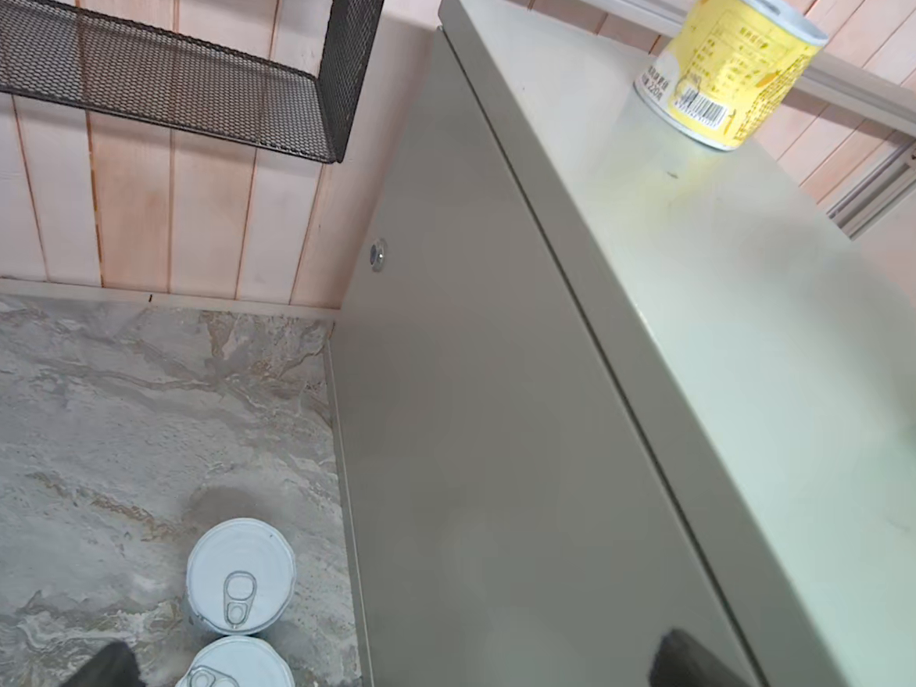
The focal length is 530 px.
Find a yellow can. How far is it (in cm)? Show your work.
Location: (720, 79)
Edges: (680, 32), (781, 98)
Size in the image = √((781 − 680)² + (98 − 32)²) = 121 px
Actual size ≈ 6.8 cm
Distance from the camera = focal length × actual size / size in the image = 530 × 6.8 / 121 = 29.8 cm
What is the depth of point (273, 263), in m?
0.59
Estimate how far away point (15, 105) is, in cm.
42.5
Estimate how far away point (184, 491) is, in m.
0.45
